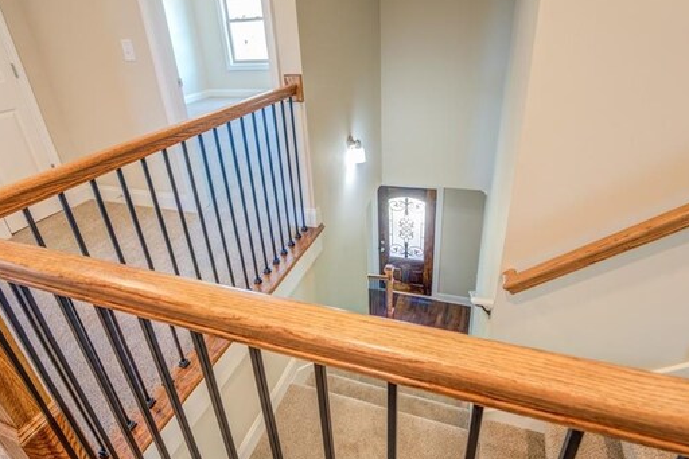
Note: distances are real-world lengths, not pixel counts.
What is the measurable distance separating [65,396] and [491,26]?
3.85 meters

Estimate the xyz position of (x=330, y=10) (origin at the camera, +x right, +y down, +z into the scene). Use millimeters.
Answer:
(-93, -1427, 2473)

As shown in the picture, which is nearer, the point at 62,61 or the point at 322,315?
the point at 322,315

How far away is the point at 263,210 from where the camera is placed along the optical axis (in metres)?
2.79

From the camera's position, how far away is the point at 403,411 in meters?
2.48

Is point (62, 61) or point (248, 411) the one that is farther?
point (62, 61)

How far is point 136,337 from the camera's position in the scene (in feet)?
5.80

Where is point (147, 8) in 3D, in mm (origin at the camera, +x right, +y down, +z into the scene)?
(-1183, -1325, 2262)

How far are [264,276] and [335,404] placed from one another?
0.79 metres

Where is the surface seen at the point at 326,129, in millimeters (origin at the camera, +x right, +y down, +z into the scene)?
(-128, -696, 2687)

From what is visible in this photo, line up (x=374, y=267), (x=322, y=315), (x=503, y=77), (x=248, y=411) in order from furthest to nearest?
(x=374, y=267)
(x=503, y=77)
(x=248, y=411)
(x=322, y=315)

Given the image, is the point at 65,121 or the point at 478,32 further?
the point at 478,32

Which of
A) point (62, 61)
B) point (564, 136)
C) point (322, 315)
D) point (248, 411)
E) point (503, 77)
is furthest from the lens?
point (503, 77)

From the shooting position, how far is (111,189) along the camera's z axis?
9.99ft

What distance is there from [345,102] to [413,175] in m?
1.59

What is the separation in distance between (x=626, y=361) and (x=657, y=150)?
3.23ft

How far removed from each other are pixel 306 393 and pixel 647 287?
5.96ft

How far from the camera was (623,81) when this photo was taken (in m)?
1.32

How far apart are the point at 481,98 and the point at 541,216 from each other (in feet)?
7.75

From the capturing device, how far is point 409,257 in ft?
21.0

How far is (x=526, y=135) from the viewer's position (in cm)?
153

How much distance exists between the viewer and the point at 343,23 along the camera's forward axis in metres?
2.72

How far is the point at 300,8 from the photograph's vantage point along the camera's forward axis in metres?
2.09
